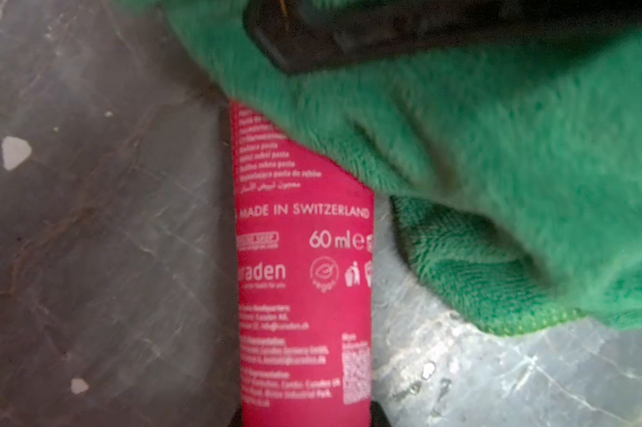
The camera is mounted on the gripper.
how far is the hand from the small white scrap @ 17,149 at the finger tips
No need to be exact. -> 11 cm
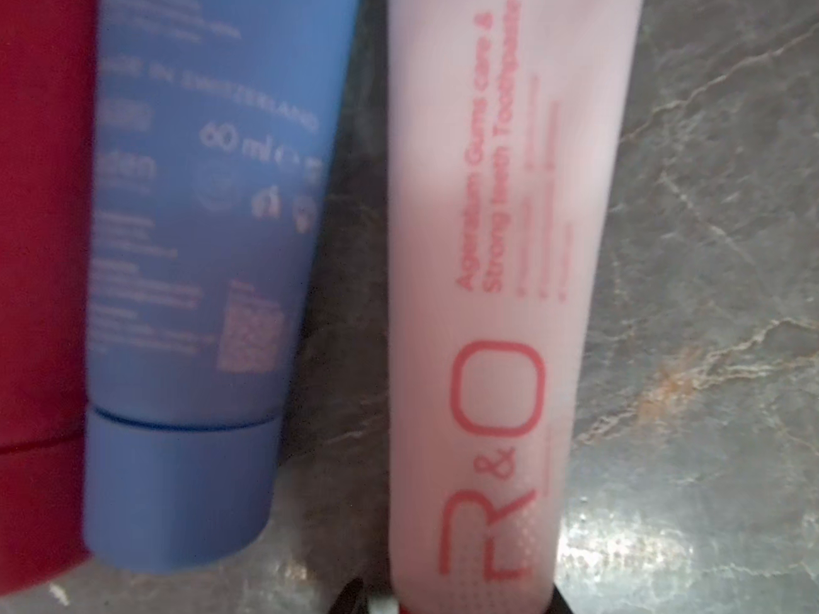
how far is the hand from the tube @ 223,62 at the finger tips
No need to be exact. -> 10 cm
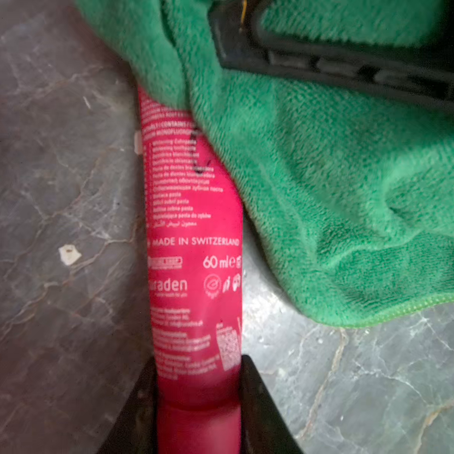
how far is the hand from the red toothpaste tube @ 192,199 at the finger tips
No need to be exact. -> 6 cm
